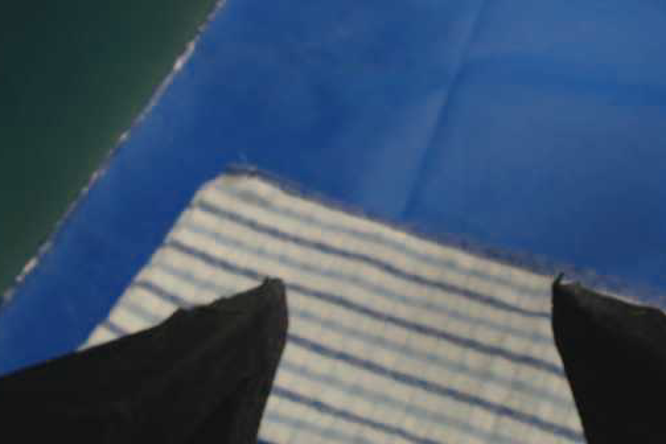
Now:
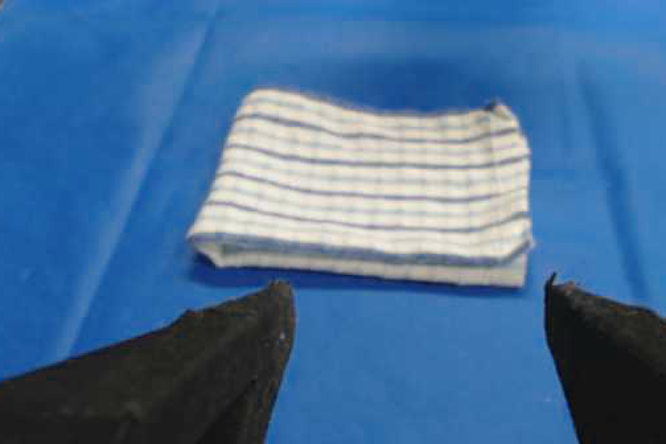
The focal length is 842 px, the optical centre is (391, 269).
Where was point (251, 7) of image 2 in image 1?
[505, 63]
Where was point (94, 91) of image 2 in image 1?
[305, 181]
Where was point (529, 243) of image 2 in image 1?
out of view
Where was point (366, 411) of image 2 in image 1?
out of view
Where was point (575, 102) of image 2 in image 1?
out of view
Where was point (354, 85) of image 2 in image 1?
[636, 216]
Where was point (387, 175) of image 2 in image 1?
out of view
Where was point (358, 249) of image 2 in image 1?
out of view
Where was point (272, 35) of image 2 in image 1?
[531, 114]
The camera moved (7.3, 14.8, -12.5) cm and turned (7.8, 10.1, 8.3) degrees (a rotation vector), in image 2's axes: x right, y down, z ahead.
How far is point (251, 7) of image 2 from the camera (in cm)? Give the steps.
In image 1: (505, 63)
Lens distortion: small
Corrected for the turn = (505, 63) rotated by (-7.8, -10.1, -8.3) degrees = (333, 179)
Shift in y = 179 − 7 = 172 px
Pixels from centre = 179 − 269 = -90 px
Depth = (focal length × move down − pixels from centre × move ahead) / shift = (842 × 14.8 − (-90) × (-12.5)) / 172 = (12461.6 − 1125) / 172 = 11336.6 / 172 = 65.9 cm
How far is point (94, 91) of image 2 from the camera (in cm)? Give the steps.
In image 1: (305, 181)
Lens distortion: small
Corrected for the turn = (305, 181) rotated by (-7.8, -10.1, -8.3) degrees = (148, 320)
Shift in y = 320 − 91 = 229 px
Pixels from centre = 320 − 269 = 51 px
Depth = (focal length × move down − pixels from centre × move ahead) / shift = (842 × 14.8 − 51 × (-12.5)) / 229 = (12461.6 − (-637.5)) / 229 = 13099.1 / 229 = 57.2 cm
